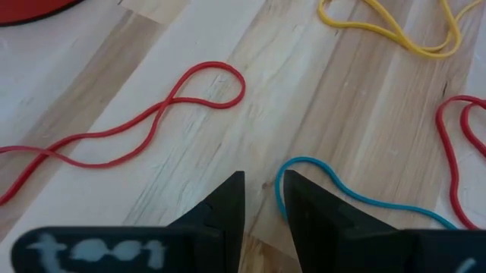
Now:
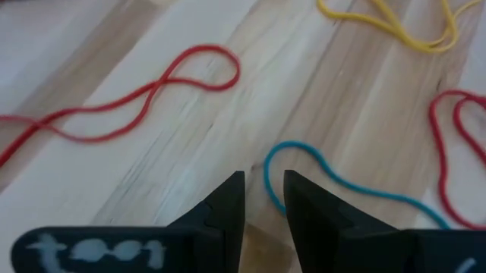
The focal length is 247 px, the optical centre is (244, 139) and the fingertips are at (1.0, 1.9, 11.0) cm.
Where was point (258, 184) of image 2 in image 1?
[270, 202]
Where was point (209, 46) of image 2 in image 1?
[213, 63]
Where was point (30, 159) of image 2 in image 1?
[41, 188]
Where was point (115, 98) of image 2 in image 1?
[122, 122]
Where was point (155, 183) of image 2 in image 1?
[168, 206]
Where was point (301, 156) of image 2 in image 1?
[311, 171]
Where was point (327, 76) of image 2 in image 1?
[332, 88]
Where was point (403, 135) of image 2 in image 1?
[412, 143]
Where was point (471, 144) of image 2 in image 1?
[481, 150]
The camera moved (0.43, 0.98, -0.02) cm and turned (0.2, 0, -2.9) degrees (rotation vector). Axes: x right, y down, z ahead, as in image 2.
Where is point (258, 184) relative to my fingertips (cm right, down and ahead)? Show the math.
In image 1: (270, 202)
Lens distortion: small
With the camera's turn undone = (270, 202) rotated by (-0.2, 0, 2.9) degrees = (267, 204)
Parallax in y = 204 - 184 = 20 px
Pixels from centre = 204 - 139 = 65 px
Depth = (focal length * move down - pixels from centre * move ahead) / parallax = (247 * 0.98 - 65 * (-0.02)) / 20 = (242.06 - (-1.3)) / 20 = 243.36 / 20 = 12.2 cm
Right of the camera = (x - centre x) * depth / focal length = (258 - 244) * 12.2 / 247 = 0.7 cm
Down from the camera = (y - centre y) * depth / focal length = (184 - 139) * 12.2 / 247 = 2.2 cm
From the fingertips = (right, down, depth) - fingertips = (0.7, 2.2, 12.2) - (1.0, 1.9, 11.0) = (-0.3, 0.3, 1.2) cm
Would closing now pinch that exact spot? maybe
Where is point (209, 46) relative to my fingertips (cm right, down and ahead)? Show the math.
In image 1: (213, 63)
Lens distortion: small
With the camera's turn undone = (213, 63) rotated by (-0.2, 0, 2.9) degrees = (217, 62)
Parallax in y = 62 - 46 = 16 px
Pixels from centre = 62 - 139 = -77 px
Depth = (focal length * move down - pixels from centre * move ahead) / parallax = (247 * 0.98 - (-77) * (-0.02)) / 16 = (242.06 - 1.54) / 16 = 240.52 / 16 = 15.0 cm
Right of the camera = (x - centre x) * depth / focal length = (209 - 244) * 15.0 / 247 = -2.1 cm
Down from the camera = (y - centre y) * depth / focal length = (46 - 139) * 15.0 / 247 = -5.6 cm
From the fingertips = (right, down, depth) - fingertips = (-2.1, -5.6, 15.0) - (1.0, 1.9, 11.0) = (-3.1, -7.5, 4.0) cm
Would closing now pinch that exact spot? no
